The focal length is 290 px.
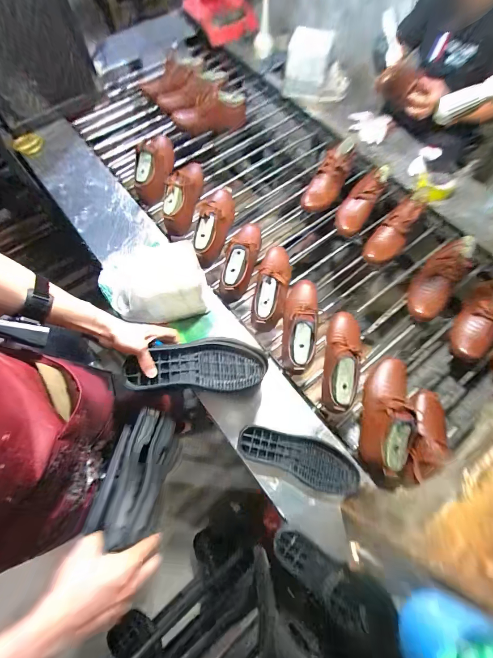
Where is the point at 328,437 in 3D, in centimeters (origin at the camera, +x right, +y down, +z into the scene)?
(20.2, 26.6, 71.0)

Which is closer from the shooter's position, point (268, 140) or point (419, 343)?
point (419, 343)

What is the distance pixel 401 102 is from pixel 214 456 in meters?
1.641

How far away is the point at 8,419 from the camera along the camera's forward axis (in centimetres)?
31.2

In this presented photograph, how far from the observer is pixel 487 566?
0.280m

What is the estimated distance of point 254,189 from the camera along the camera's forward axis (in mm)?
1400

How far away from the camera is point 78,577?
13.47 inches

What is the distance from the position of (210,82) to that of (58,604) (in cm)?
136.0

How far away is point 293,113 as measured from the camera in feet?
3.711

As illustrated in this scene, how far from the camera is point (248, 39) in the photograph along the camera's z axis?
1.074m

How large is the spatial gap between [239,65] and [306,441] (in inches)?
57.14

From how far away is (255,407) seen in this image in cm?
73.7

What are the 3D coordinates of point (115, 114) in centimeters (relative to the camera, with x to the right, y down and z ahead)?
(-54.3, -88.8, 119.6)

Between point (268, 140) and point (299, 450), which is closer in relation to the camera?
point (299, 450)

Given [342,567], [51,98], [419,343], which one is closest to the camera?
[342,567]

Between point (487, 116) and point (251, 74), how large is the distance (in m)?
0.922

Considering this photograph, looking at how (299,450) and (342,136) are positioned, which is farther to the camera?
(342,136)

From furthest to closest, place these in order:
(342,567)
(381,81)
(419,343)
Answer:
(381,81)
(419,343)
(342,567)

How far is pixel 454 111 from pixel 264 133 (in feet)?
2.833

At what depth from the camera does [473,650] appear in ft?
0.709

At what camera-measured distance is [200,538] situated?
46.57 inches

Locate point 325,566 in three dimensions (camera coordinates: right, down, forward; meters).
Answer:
(0.166, 0.496, 0.604)

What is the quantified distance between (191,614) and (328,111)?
1.878 metres
